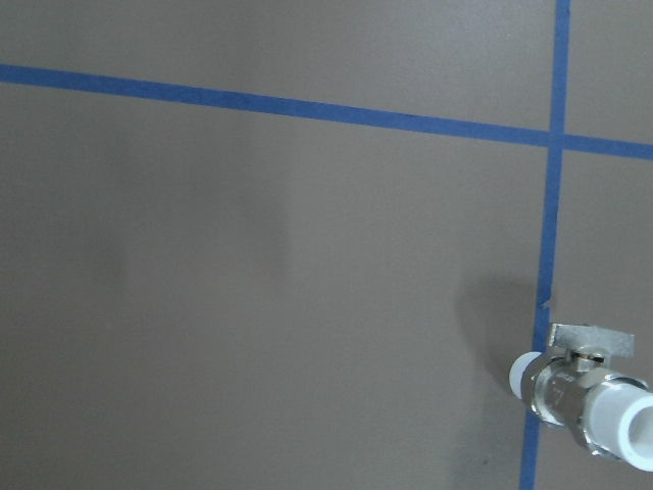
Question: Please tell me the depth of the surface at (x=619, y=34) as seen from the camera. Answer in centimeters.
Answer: That's 31.1 cm.

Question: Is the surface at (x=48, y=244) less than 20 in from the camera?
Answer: Yes

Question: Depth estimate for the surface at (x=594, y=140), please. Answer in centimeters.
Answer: 31.0 cm or so.

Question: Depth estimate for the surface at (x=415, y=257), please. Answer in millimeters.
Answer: Maybe 297 mm.

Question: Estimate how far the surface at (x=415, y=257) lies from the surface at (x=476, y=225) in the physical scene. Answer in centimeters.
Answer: ~4.5 cm

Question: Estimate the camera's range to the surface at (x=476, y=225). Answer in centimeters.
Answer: It's 30.1 cm away.

